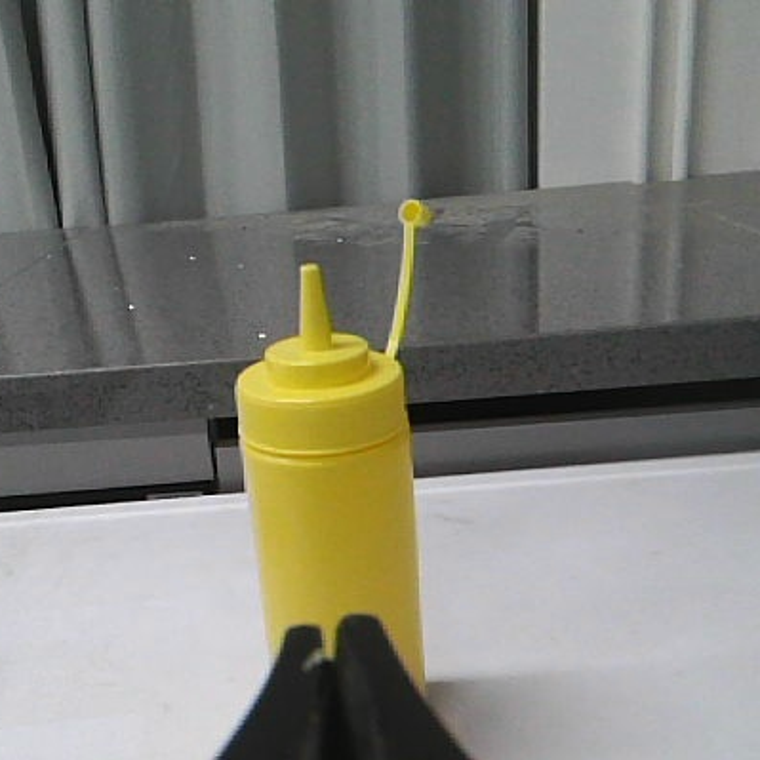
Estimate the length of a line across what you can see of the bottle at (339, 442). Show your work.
Actual size ≈ 6.0 cm
Edge pixels: (240, 441), (409, 443)
Size in the image = sqrt((409 - 240)^2 + (443 - 441)^2) = 169 px
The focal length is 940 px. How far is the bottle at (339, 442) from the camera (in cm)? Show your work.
Distance from the camera = focal length * actual size / size in the image = 940 * 6.0 / 169 = 33.4 cm
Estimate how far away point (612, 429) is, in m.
0.62
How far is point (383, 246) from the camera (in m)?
0.93
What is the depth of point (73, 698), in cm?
44.2
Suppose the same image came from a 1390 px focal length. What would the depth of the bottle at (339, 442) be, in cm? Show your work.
Distance from the camera = focal length * actual size / size in the image = 1390 * 6.0 / 169 = 49.3 cm
